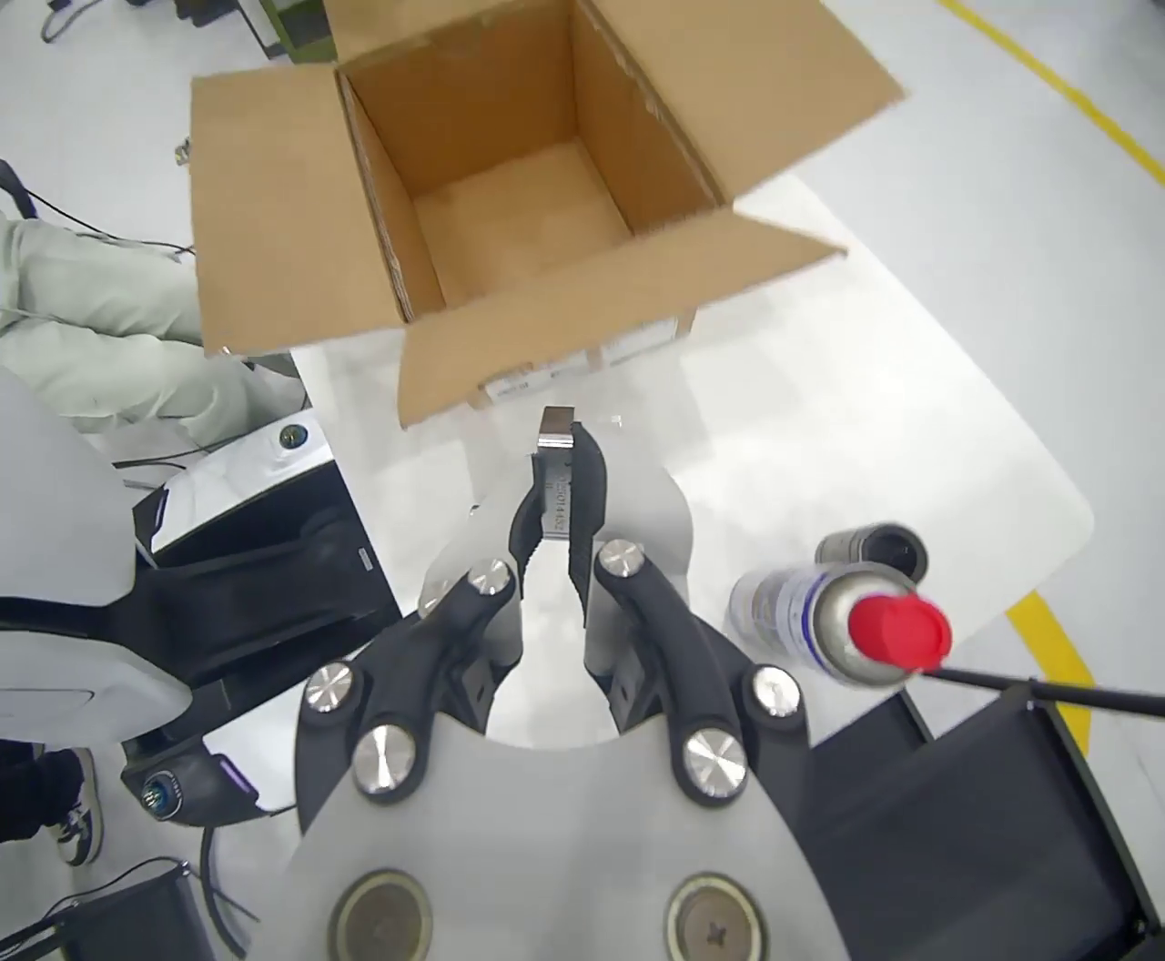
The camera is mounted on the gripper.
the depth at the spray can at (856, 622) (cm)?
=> About 20.6 cm from the camera.
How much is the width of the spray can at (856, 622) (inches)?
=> Probably around 2.5 in.
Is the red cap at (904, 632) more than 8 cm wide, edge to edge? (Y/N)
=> N
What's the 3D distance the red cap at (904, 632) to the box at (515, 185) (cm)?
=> That's roughly 55.3 cm.
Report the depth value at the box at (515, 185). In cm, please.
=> That's 49.9 cm.
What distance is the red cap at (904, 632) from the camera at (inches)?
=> Roughly 7.5 in from the viewpoint.
